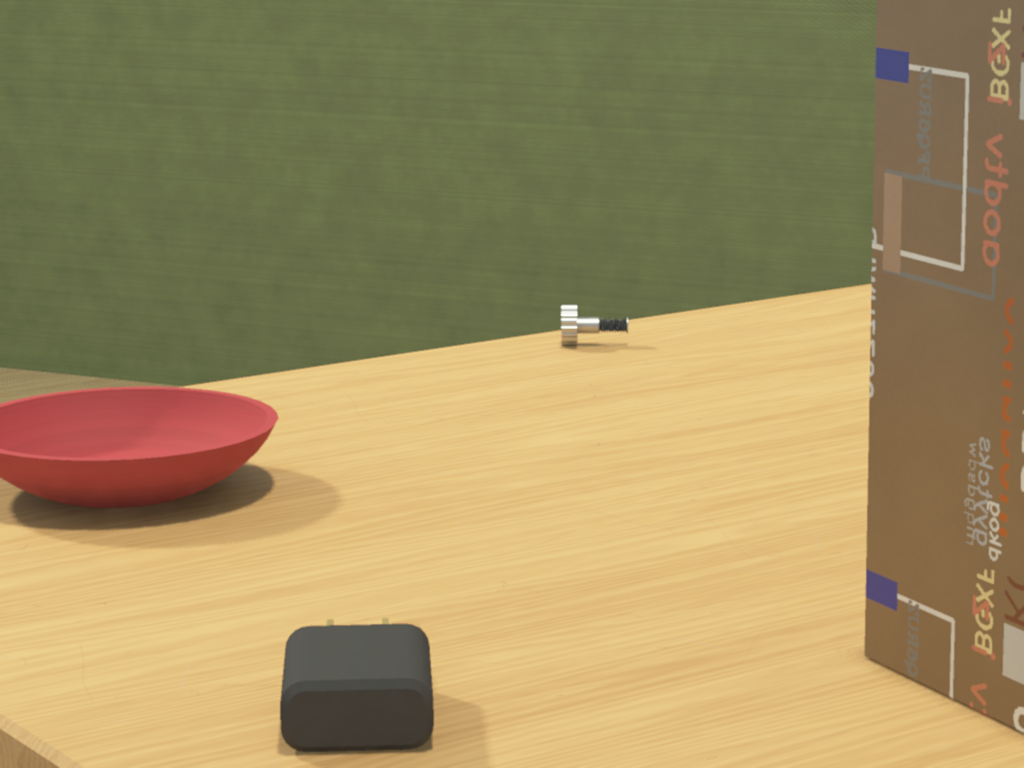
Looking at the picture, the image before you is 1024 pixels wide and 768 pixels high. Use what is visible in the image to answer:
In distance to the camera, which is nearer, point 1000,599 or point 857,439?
point 1000,599

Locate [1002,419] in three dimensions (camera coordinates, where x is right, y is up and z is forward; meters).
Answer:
(0.103, -0.007, 0.586)

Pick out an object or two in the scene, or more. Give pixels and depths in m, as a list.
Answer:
- charger (357, 688): 0.582 m

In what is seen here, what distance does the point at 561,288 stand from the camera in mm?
4627

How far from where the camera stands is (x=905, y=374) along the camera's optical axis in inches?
24.26

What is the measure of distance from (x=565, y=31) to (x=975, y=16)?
3982mm

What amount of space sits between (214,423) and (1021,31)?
33.2cm

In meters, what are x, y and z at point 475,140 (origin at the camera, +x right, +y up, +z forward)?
(-0.061, 0.405, 4.642)

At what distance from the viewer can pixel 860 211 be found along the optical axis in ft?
14.342

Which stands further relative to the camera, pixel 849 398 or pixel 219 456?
pixel 849 398

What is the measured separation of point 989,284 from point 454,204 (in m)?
4.113

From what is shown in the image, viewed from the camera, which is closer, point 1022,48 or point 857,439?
point 1022,48

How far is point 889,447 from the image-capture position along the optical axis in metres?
0.625

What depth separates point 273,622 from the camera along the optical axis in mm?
675

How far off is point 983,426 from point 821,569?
12.9cm

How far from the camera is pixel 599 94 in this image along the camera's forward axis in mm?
4526

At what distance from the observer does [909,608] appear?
2.049ft

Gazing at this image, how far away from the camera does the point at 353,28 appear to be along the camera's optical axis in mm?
4700
